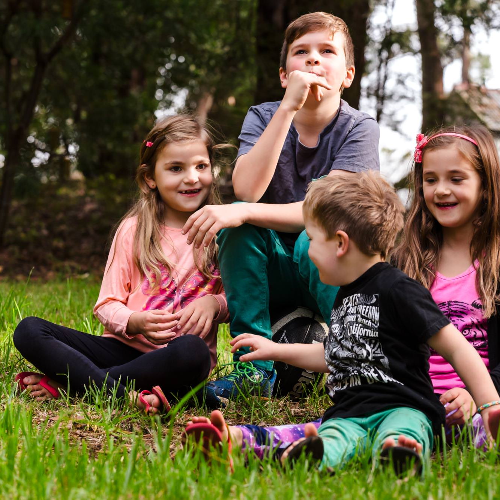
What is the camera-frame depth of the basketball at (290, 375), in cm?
283.8
